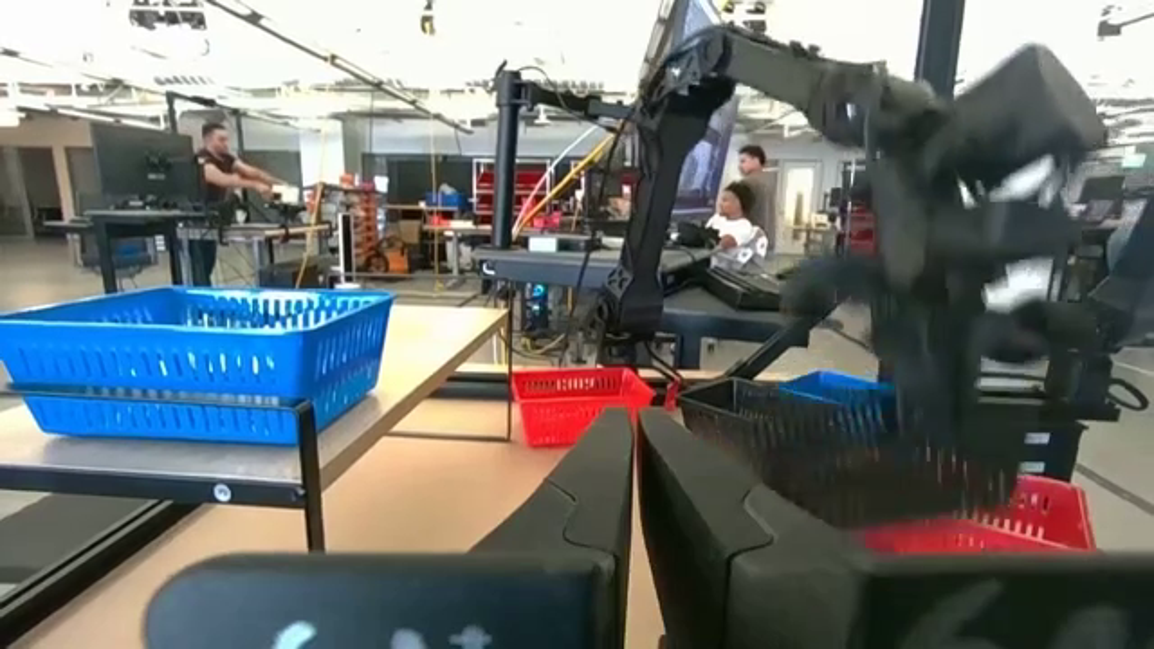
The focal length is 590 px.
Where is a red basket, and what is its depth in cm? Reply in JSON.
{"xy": [563, 397], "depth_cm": 68.3}
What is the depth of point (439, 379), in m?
0.423
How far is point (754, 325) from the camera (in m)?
0.997
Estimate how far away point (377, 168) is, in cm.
411.7
